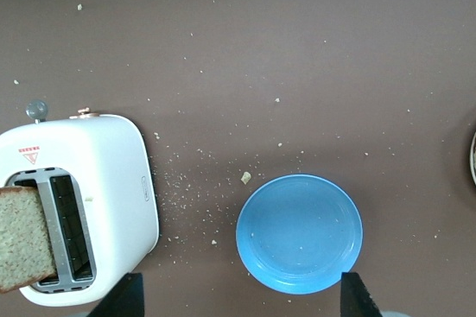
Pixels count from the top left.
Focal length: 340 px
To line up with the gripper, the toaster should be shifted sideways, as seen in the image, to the right.
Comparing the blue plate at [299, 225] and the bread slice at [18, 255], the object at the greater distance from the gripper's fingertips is the blue plate.
